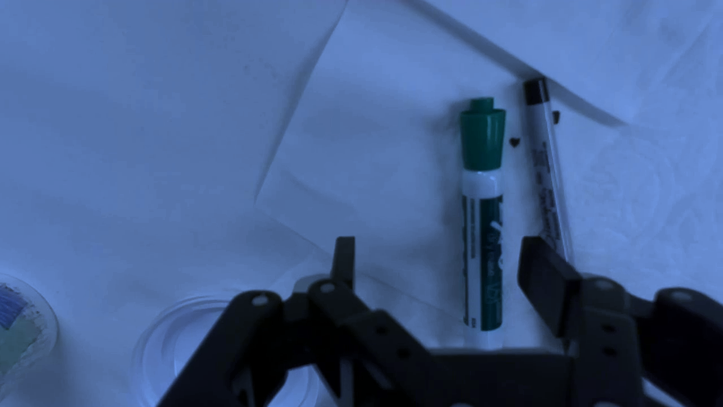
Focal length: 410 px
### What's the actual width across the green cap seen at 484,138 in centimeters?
1.7 centimeters.

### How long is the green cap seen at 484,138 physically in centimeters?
2.9 centimeters.

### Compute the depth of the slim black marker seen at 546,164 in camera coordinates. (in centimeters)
17.6 centimeters.

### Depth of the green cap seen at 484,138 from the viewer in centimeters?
16.6 centimeters.

